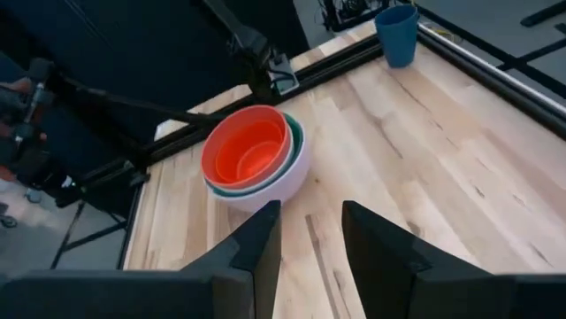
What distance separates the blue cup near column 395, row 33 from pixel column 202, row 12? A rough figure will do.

0.38 meters

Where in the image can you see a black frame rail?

column 508, row 87

